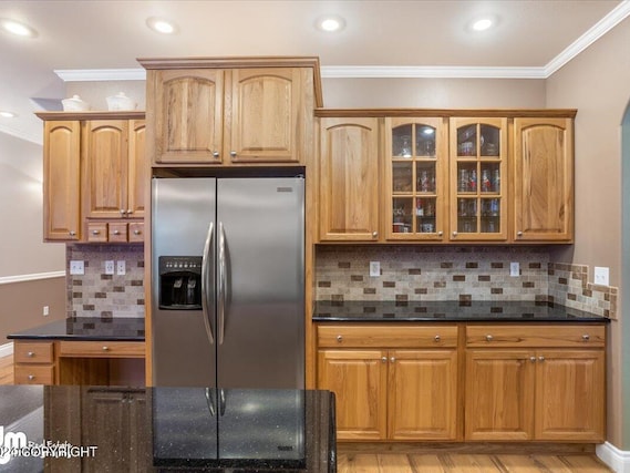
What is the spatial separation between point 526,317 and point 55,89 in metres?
4.22

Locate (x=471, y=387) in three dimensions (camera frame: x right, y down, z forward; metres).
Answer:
(0.99, 0.95, 2.10)

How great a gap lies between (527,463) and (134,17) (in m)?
3.73

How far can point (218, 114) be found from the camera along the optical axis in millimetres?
2184

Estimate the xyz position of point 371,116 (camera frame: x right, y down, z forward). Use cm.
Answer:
(41, -86, 242)

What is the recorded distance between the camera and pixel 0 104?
3.57m

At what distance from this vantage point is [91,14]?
216 cm

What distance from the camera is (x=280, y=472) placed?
0.69m

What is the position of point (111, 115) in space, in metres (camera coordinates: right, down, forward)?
(-1.45, -0.86, 2.50)

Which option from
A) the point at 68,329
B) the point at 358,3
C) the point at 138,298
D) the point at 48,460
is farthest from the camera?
the point at 138,298

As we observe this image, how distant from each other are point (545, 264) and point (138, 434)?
291cm

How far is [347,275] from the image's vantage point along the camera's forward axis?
8.90 feet

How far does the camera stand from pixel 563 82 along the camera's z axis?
249 cm

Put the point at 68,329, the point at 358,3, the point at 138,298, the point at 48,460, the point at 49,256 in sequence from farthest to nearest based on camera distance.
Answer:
1. the point at 49,256
2. the point at 138,298
3. the point at 68,329
4. the point at 358,3
5. the point at 48,460

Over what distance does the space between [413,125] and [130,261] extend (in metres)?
2.44

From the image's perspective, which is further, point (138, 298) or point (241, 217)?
point (138, 298)

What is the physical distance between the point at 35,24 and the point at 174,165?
1276mm

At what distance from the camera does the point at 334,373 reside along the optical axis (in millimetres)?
2131

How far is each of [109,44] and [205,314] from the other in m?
2.04

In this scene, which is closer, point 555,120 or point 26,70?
point 555,120

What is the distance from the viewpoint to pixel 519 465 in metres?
2.06

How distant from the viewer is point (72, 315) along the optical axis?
2.80 m
